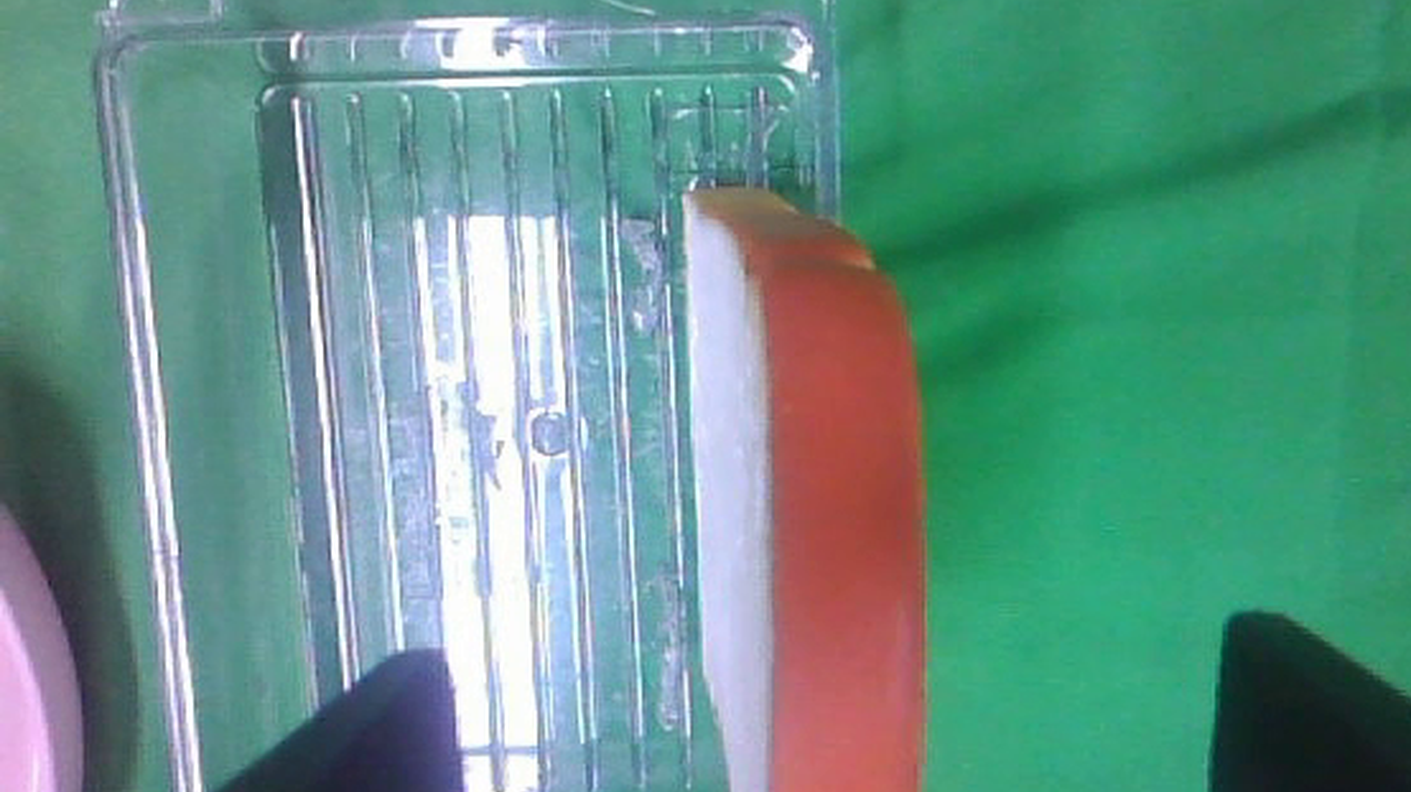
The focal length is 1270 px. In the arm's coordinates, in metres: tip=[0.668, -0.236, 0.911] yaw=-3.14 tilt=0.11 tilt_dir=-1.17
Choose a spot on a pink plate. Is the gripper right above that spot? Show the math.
Pink plate: at (42, 744)
Spot straight below the gripper: (822, 575)
Offset right in the image: about -0.166 m
Offset up in the image: about -0.085 m
Image right, in the arm's axes = (cos(yaw), sin(yaw)) = (cos(-3.14), sin(-3.14)) = (-1.000, -0.002)
Image up, in the arm's axes = (-sin(yaw), cos(yaw)) = (0.002, -1.000)
Move = offset right * image right + offset up * image up = -0.166 * (-1.000, -0.002) + (-0.085) * (0.002, -1.000) = (0.166, 0.085) m
Target = tip + move = (0.668, -0.236) + (0.166, 0.085) = (0.834, -0.151) m
Distance to move = sqrt(0.166^2 + 0.085^2) = 0.186 m
Lined up (within 0.02 m)? 0.186 >= 0.02, so no
